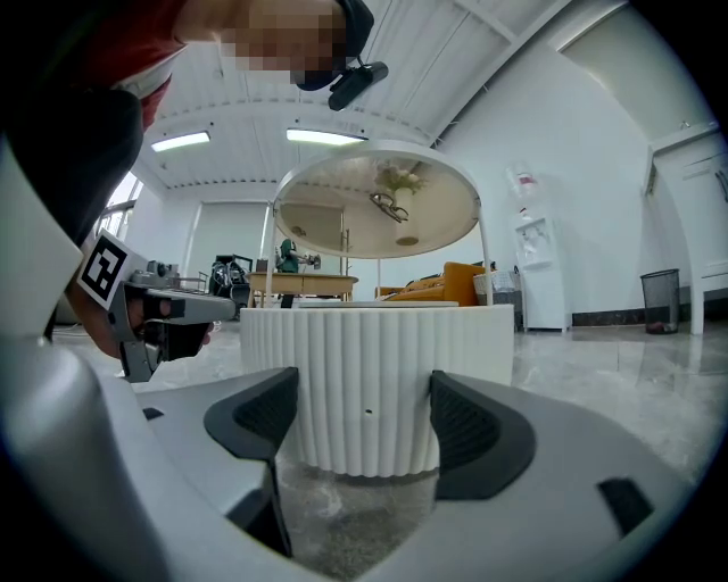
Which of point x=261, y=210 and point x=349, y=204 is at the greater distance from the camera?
Point x=261, y=210

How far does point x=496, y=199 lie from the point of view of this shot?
138 centimetres

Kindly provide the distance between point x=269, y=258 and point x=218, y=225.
440 centimetres

